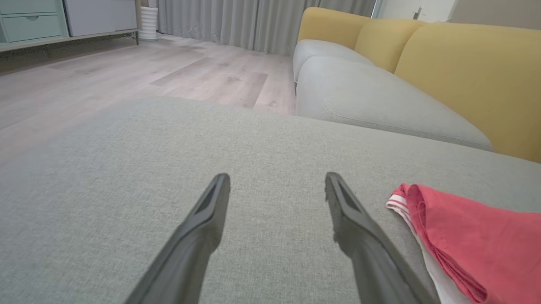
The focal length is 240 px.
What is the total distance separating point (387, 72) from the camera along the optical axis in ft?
4.405

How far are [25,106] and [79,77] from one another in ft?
1.657

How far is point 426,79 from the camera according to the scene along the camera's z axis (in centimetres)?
119.9

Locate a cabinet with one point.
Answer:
(36, 8)

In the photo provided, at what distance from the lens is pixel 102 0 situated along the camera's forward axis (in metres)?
2.020

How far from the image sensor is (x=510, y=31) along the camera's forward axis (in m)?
0.803

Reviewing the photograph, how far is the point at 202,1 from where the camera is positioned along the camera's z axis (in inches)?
134.20

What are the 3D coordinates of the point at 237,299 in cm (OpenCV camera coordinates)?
(-2.4, 11.0, 17.4)

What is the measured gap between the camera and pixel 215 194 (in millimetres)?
90

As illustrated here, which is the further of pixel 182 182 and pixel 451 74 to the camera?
pixel 451 74

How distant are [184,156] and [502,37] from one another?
1.144m

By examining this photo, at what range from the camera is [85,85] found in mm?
1465

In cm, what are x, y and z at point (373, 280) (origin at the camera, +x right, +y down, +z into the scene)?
(2.8, 3.5, 6.3)

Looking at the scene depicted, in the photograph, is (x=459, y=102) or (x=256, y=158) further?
(x=459, y=102)

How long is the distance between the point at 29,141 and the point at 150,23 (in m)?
2.558

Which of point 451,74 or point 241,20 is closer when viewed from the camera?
point 451,74

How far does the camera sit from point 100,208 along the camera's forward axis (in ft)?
0.730

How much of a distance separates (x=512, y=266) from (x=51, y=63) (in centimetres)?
248.3

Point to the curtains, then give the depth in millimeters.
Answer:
(256,8), 3389 millimeters
